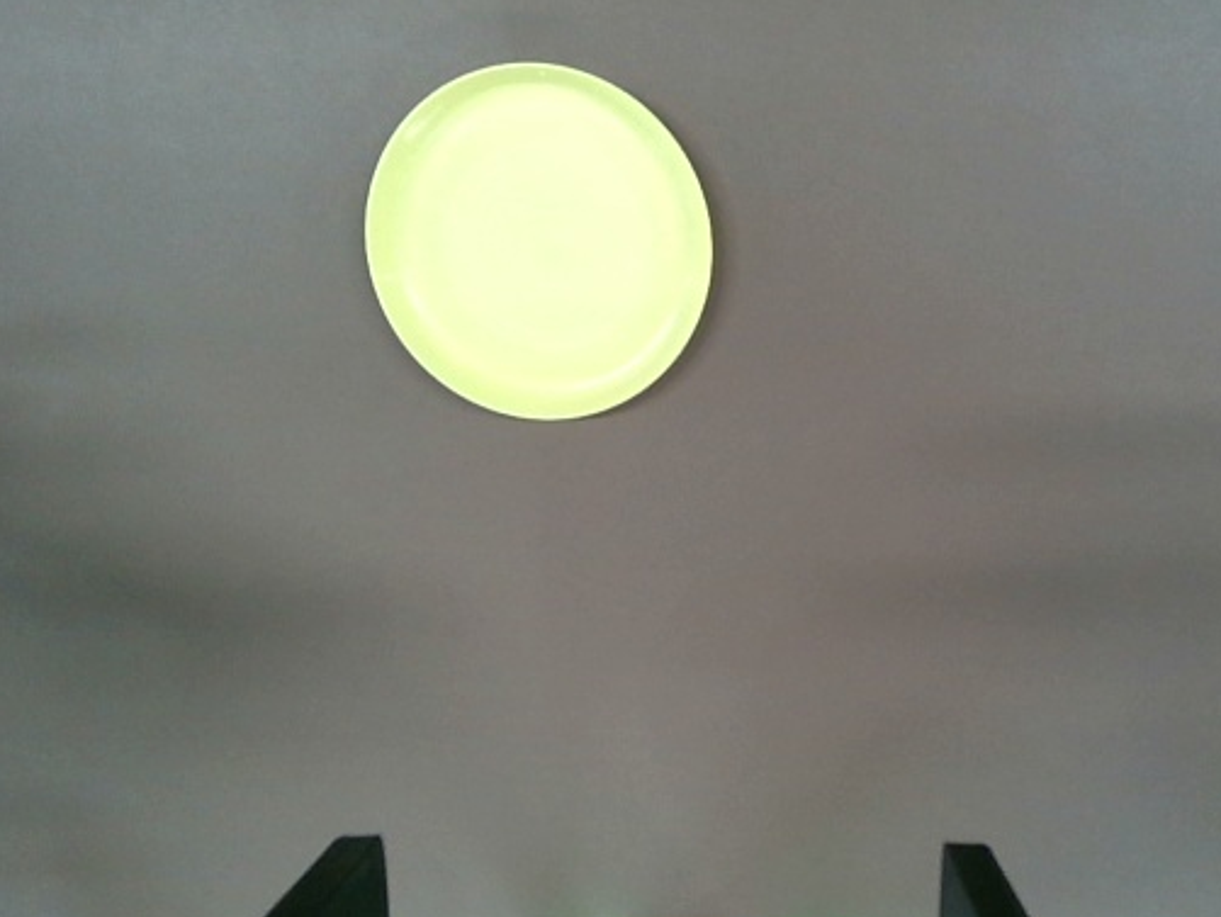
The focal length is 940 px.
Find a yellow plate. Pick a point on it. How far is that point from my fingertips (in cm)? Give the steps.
Where the fingertips would meet: pixel (673, 867), depth: about 16.4 cm
Yellow plate: pixel (538, 210), depth: about 50.7 cm
Forward = object depth - fingertip depth = 50.7 - 16.4 = 34.3 cm
Right of the fingertips: about -9.6 cm
Down from the fingertips: about -22.9 cm
Straight-line distance = sqrt(forward^2 + right^2 + down^2) = sqrt(34.3^2 + (-9.6)^2 + (-22.9)^2) = 42.3 cm
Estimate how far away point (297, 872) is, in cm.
64.5
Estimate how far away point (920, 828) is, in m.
0.64
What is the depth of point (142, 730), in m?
0.61
